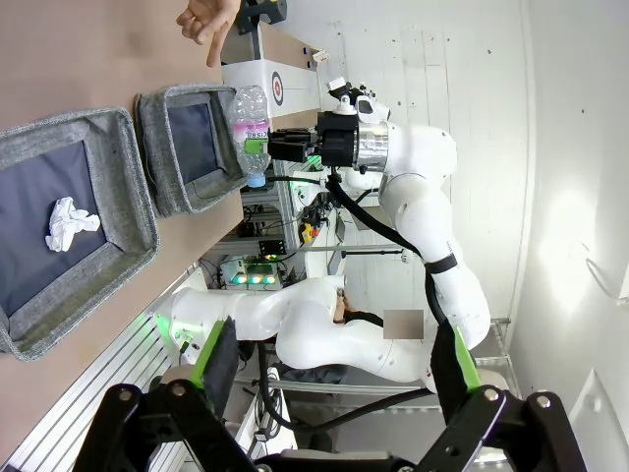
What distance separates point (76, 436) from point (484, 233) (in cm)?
346.9

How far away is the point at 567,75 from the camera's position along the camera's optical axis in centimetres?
185.9

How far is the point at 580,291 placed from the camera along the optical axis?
6.630 feet

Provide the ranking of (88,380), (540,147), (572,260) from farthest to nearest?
(540,147) → (572,260) → (88,380)

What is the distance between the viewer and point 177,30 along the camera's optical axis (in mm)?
609

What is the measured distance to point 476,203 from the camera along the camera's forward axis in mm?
3131

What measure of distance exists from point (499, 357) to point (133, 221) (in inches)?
167.20

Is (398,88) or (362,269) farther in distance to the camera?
(362,269)

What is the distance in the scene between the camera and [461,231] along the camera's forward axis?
129.65 inches

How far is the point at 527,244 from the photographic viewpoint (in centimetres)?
310.6

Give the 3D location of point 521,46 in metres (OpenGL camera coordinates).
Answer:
(1.772, 1.707, -2.442)

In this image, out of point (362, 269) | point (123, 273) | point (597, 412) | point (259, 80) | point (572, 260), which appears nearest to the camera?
point (123, 273)

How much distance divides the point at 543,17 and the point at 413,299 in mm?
2900

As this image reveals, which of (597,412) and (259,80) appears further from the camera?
(597,412)

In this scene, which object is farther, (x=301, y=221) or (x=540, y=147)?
(x=540, y=147)

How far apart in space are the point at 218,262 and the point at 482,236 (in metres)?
2.446

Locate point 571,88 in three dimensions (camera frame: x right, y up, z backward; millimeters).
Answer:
(1727, 1050, -1843)

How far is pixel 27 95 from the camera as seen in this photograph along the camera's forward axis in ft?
1.002

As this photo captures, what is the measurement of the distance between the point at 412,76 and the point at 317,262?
1913mm

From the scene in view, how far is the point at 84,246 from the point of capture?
419 mm

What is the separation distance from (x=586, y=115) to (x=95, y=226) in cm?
253.8

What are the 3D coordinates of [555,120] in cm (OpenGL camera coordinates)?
(180.9, 92.5, -219.8)

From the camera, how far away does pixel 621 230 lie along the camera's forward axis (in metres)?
1.484
